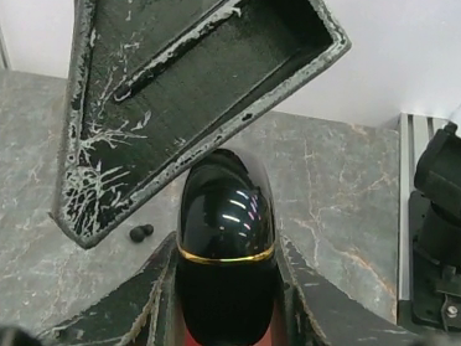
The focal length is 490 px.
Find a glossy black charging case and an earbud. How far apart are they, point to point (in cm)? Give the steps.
Glossy black charging case: at (227, 236), depth ≈ 10.7 cm
Earbud: at (141, 232), depth ≈ 52.7 cm
Gap in the image plane ≈ 10.9 cm
Depth gap = 52.7 − 10.7 = 42.0 cm
Total distance = √(gap in the image plane² + depth gap²) = √(10.9² + 42.0²) = 43.4 cm
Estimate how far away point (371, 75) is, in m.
0.744
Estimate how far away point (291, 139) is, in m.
0.699
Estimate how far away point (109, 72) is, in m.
0.112
